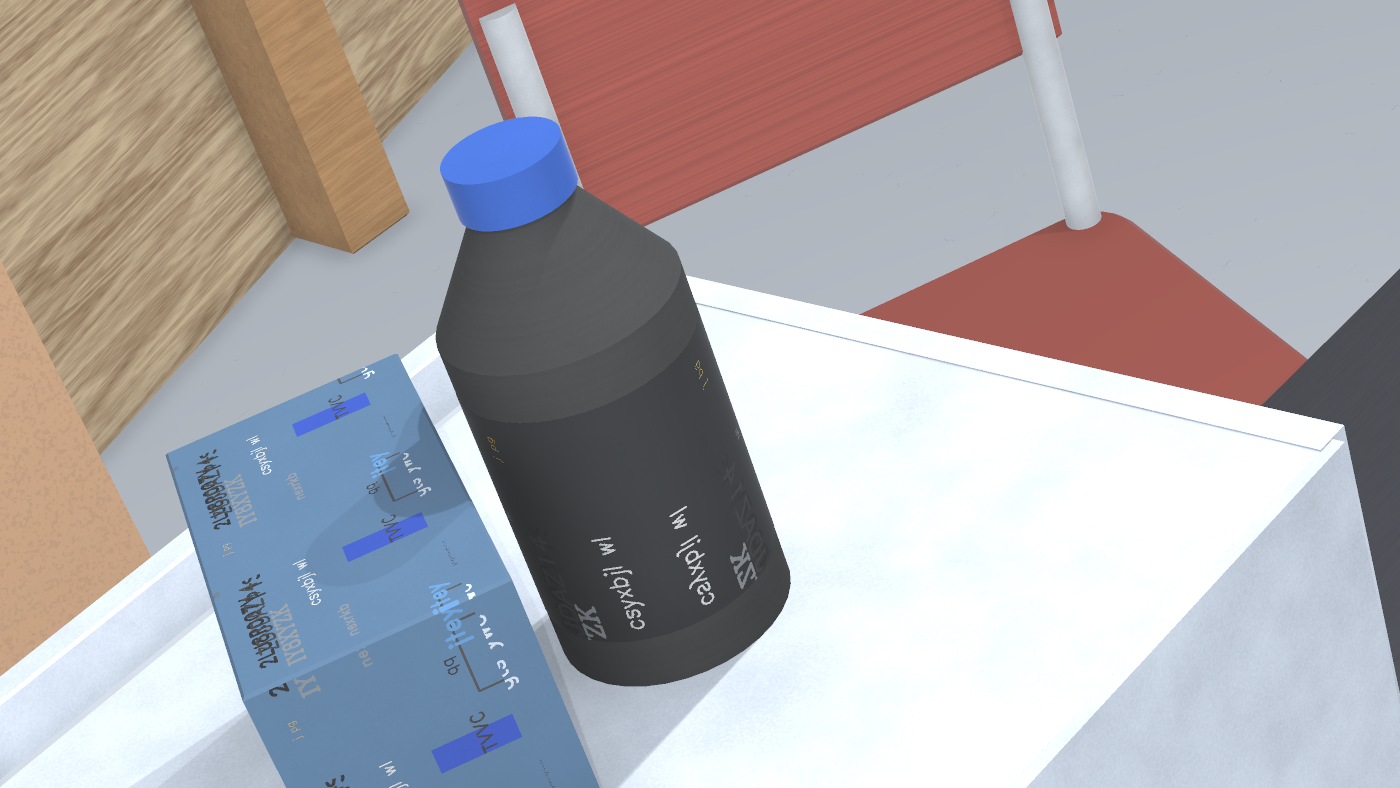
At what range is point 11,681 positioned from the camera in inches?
31.67

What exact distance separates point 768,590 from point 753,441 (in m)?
0.083

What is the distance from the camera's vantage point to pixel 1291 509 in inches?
26.64

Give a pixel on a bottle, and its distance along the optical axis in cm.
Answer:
(602, 418), 64.6 cm

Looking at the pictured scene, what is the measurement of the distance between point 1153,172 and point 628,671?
8.149ft

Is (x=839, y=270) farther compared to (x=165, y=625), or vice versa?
(x=839, y=270)

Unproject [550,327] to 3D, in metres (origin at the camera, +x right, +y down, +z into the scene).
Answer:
(-0.035, -0.016, 0.638)

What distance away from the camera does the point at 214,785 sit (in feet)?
2.330

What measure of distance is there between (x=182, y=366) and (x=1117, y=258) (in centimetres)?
163.1

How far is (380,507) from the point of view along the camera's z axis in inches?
25.37

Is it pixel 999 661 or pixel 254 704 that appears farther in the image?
pixel 999 661

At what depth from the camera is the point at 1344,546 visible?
698 millimetres

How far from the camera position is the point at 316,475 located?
26.18 inches

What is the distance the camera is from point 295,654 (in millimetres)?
604

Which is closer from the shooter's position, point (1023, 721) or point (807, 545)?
point (1023, 721)

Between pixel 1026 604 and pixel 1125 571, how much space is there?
0.084 feet

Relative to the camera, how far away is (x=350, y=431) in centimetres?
67.8

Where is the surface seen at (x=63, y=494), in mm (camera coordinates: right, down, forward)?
(-427, 67, 1833)
